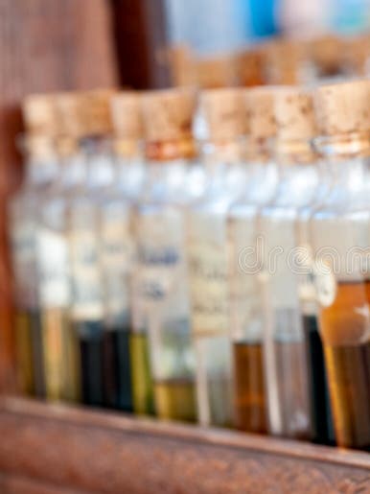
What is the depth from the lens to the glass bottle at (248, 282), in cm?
80.2
